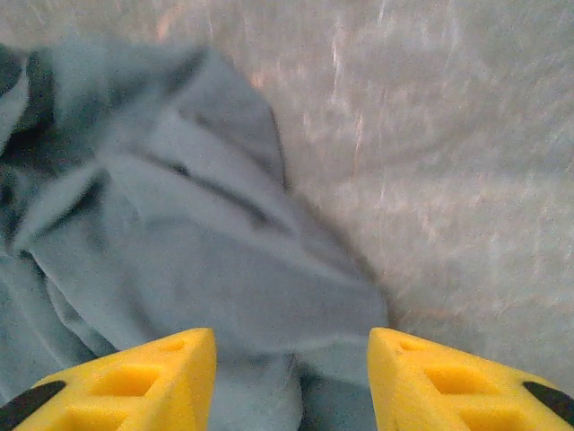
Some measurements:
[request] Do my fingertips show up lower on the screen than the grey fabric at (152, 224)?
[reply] Yes
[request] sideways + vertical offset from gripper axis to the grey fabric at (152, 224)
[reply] 0.084 m left, 0.028 m down
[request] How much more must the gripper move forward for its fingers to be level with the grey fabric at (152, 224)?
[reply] About 0.120 m
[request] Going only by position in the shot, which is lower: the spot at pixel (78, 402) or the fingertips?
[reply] The spot at pixel (78, 402)
